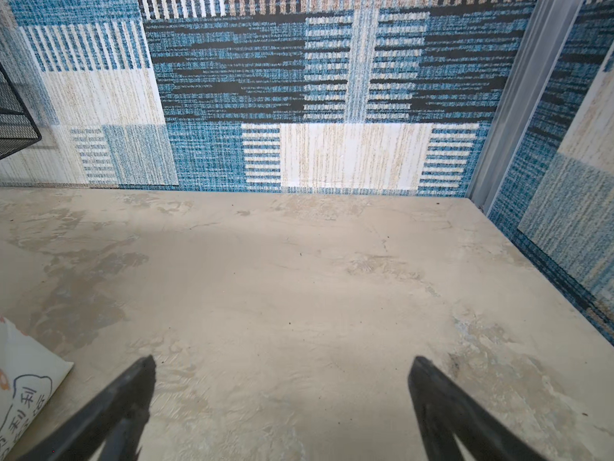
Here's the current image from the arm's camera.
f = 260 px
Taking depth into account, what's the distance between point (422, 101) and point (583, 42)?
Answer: Around 17.1 cm.
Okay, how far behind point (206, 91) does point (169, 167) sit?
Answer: Point (169, 167) sits 6.4 cm further back.
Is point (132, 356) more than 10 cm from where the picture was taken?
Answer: Yep.
